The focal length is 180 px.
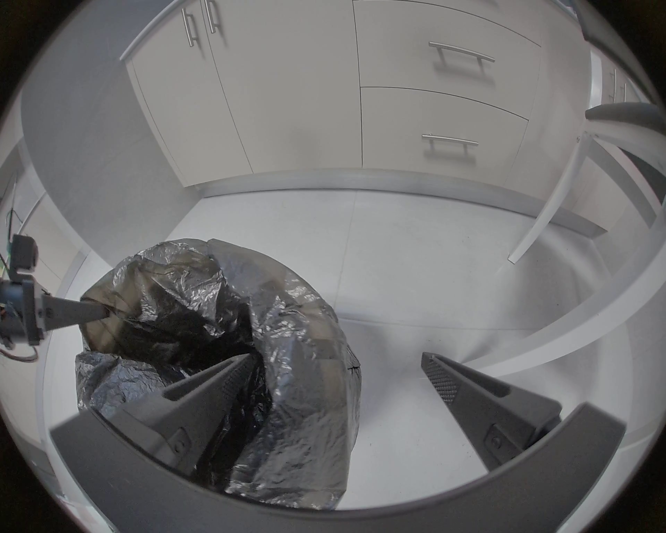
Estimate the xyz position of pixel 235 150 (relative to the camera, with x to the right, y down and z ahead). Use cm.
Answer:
(-32.4, -39.0, 48.8)

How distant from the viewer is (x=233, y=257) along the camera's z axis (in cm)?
11.7

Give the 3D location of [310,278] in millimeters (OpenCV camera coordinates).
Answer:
(-50, 26, 416)

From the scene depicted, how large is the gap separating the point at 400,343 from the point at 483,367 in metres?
0.15

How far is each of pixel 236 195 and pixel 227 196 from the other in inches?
1.94

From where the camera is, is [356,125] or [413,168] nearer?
[356,125]

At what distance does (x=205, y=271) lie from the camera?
115mm

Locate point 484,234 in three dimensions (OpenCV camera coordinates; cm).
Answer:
(45.7, -10.1, 43.8)

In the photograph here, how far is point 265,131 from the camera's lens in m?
0.43

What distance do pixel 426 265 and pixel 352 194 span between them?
351 millimetres

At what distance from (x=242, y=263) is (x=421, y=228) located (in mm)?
488

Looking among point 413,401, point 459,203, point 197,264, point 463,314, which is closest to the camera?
point 197,264

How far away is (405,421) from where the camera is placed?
22.8 cm

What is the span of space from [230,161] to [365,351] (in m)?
0.71

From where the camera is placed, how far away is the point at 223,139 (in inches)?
17.93

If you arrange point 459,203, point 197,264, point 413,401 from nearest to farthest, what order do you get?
point 197,264, point 413,401, point 459,203

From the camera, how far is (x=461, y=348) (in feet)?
0.93

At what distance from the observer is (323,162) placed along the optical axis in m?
0.49

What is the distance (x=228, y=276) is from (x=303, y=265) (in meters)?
0.33

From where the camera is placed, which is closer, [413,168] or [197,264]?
[197,264]

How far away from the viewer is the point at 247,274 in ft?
0.36

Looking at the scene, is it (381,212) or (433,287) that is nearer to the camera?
(433,287)

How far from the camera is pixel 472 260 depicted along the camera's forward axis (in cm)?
39.1
